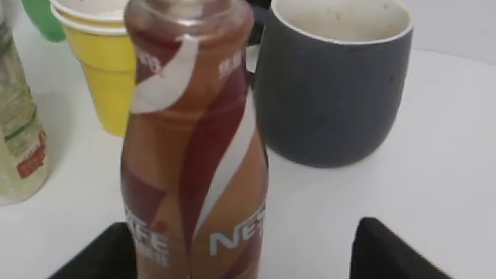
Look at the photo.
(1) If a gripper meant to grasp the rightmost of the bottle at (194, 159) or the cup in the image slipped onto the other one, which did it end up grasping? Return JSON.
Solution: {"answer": "the bottle"}
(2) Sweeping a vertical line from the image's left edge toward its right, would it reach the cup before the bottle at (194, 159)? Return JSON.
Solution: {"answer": "no"}
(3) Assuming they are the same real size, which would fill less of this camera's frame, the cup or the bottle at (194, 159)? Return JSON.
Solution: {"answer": "the cup"}
